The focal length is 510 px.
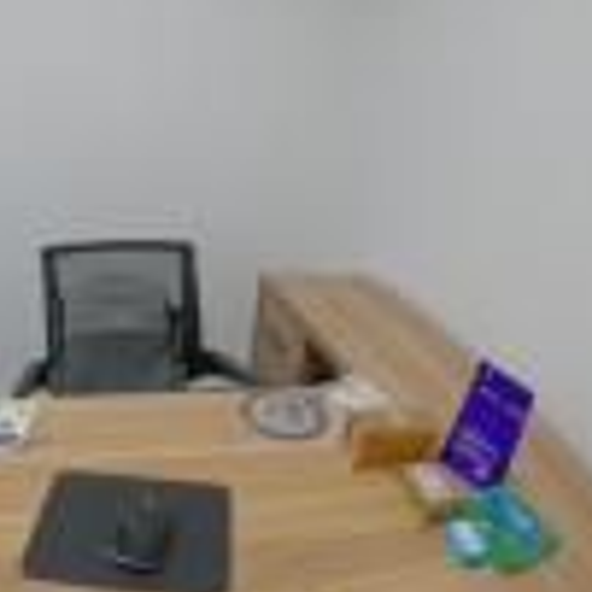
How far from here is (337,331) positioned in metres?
1.365

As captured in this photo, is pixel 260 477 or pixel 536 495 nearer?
pixel 260 477

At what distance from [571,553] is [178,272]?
118.0cm

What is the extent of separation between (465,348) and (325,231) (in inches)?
34.92

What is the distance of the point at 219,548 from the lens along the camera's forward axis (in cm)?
57.7

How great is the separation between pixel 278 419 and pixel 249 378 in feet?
1.399

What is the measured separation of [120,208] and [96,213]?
8.9 centimetres

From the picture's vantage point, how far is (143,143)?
1782 mm

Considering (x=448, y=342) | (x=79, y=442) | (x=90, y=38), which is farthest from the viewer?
(x=90, y=38)

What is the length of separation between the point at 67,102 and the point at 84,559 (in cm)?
161.6

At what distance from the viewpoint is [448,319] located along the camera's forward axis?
157.7cm

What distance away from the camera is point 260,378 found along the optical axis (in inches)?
67.76

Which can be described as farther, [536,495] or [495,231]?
[495,231]

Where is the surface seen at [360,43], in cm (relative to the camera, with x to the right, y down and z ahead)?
(33.7, -109.2, 197.9)

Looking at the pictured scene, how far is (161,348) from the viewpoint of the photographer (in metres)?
1.270

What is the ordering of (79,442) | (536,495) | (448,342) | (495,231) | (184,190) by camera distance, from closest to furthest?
(79,442) < (536,495) < (495,231) < (448,342) < (184,190)

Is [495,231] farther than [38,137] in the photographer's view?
No

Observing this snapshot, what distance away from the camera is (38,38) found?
1.510m

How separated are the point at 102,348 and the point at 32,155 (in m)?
0.915

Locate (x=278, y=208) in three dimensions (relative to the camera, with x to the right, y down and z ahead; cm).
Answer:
(-5.7, -35.5, 204.8)

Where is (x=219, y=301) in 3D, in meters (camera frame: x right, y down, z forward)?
(-0.305, 0.021, 2.077)

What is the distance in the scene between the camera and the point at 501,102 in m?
1.298

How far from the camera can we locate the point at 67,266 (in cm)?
127.1
